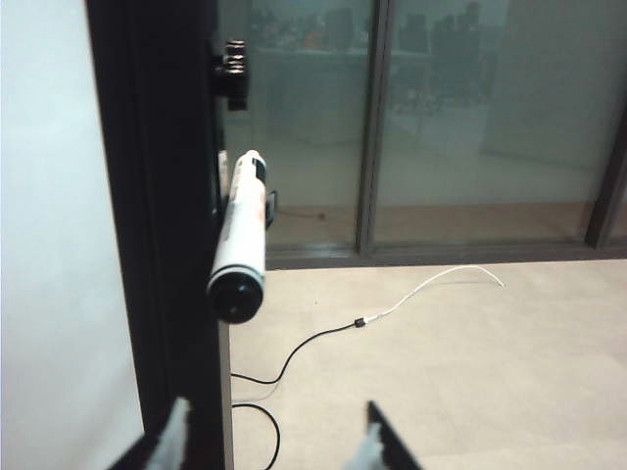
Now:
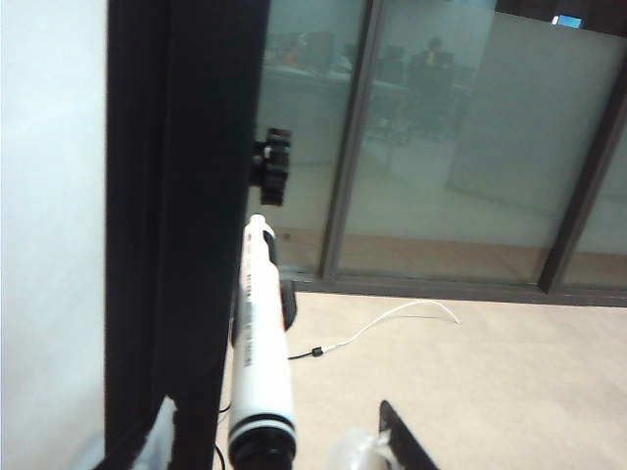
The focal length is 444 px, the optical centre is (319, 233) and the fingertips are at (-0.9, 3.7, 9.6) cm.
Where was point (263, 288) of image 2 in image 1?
[247, 195]
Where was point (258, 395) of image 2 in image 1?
[233, 255]
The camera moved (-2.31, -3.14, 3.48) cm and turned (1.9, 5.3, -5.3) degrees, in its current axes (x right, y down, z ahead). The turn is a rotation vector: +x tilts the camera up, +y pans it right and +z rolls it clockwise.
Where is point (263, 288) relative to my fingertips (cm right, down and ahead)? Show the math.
Same point in image 1: (247, 195)
Lens distortion: small
Corrected for the turn = (247, 195) rotated by (-1.9, -5.3, 5.3) degrees = (208, 201)
Disparity in y = 201 − 288 = -87 px
Pixels from centre = 201 − 233 = -32 px
Depth = (focal length × move down − pixels from centre × move ahead) ÷ disparity = (444 × (-3.14) − (-32) × 3.48) ÷ (-87) = (-1394.16 − (-111.36)) ÷ (-87) = -1282.8 ÷ (-87) = 14.7 cm
Right of the camera = (x − centre x) × depth ÷ focal length = (263 − 319) × 14.7 ÷ 444 = -1.9 cm
Down from the camera = (y − centre y) × depth ÷ focal length = (288 − 233) × 14.7 ÷ 444 = 1.8 cm
From the fingertips = (right, down, depth) − fingertips = (-1.9, 1.8, 14.7) − (-0.9, 3.7, 9.6) = (-1.0, -1.9, 5.1) cm
Is that point where the fingertips would close? no
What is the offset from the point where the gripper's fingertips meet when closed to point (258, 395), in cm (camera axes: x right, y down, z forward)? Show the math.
Same point in image 1: (233, 255)
Lens distortion: small
Corrected for the turn = (233, 255) rotated by (-1.9, -5.3, 5.3) degrees = (187, 260)
Disparity in y = 260 − 395 = -135 px
Pixels from centre = 260 − 233 = 27 px
Depth = (focal length × move down − pixels from centre × move ahead) ÷ disparity = (444 × (-3.14) − 27 × 3.48) ÷ (-135) = (-1394.16 − 93.96) ÷ (-135) = -1488.12 ÷ (-135) = 11.0 cm
Right of the camera = (x − centre x) × depth ÷ focal length = (258 − 319) × 11.0 ÷ 444 = -1.5 cm
Down from the camera = (y − centre y) × depth ÷ focal length = (395 − 233) × 11.0 ÷ 444 = 4.0 cm
From the fingertips = (right, down, depth) − fingertips = (-1.5, 4.0, 11.0) − (-0.9, 3.7, 9.6) = (-0.6, 0.3, 1.4) cm
Is that point where the fingertips would close? maybe
